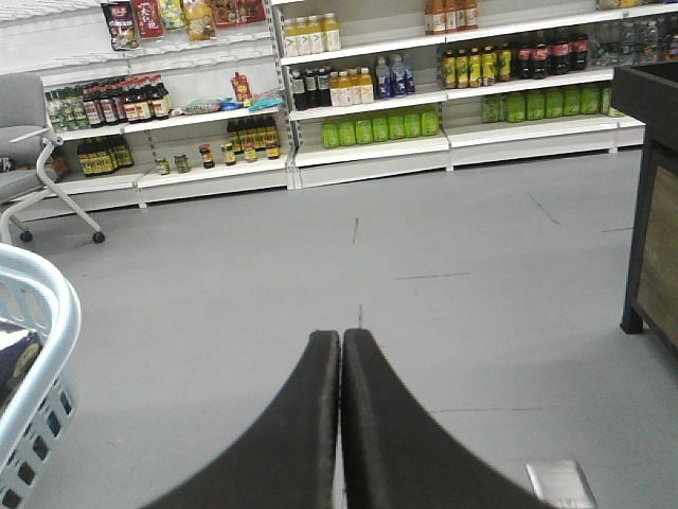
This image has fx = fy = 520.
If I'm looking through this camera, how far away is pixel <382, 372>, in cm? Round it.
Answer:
approx. 10cm
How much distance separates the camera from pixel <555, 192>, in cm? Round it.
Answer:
approx. 252cm
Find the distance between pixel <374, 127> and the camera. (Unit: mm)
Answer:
approx. 3102mm
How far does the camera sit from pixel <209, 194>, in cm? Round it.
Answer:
approx. 313cm
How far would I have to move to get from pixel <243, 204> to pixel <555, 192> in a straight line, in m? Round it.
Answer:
approx. 1.64m
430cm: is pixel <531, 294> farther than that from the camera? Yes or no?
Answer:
no
